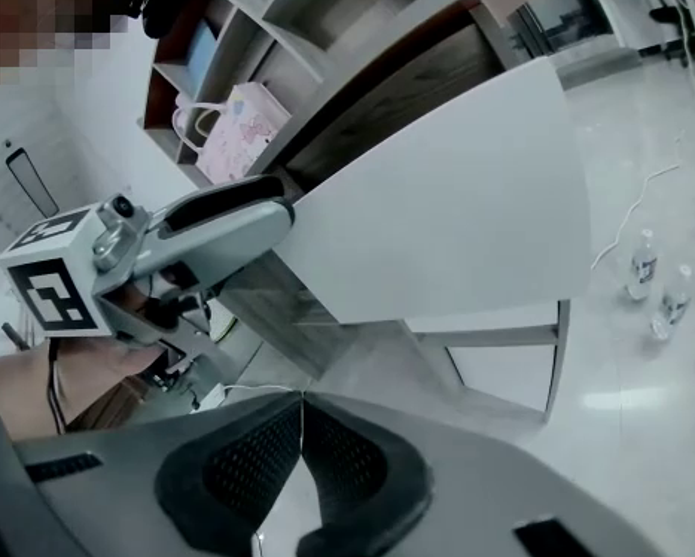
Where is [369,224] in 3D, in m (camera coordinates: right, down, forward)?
(0.014, -0.032, 0.132)

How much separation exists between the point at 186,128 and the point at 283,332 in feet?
2.71

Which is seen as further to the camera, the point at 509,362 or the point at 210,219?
the point at 509,362

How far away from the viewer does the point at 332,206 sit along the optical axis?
134 mm

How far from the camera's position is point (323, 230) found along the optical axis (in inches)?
5.94

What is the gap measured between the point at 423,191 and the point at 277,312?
33.14 inches

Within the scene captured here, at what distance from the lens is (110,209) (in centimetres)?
10.1

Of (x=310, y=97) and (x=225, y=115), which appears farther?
(x=225, y=115)

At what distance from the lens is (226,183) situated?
16.0 cm

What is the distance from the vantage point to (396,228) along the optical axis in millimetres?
127

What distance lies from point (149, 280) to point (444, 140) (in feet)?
0.56

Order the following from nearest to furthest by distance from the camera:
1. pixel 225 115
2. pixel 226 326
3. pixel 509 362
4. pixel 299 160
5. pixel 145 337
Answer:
pixel 145 337, pixel 299 160, pixel 509 362, pixel 225 115, pixel 226 326

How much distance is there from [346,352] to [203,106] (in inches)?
41.76

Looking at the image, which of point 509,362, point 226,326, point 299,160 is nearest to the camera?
point 299,160

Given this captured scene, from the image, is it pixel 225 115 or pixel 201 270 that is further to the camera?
pixel 225 115

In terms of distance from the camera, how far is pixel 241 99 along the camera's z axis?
42.9cm

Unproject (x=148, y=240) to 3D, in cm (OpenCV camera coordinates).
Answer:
(-13.1, -2.7, 11.2)

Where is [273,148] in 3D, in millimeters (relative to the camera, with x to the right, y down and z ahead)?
(-56, -105, 157)

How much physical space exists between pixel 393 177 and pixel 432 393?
709 millimetres

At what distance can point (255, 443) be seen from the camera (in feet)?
0.21

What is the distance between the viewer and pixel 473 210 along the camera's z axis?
10.3 centimetres

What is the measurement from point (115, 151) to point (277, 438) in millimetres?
1964

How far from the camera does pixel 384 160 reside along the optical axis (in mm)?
102
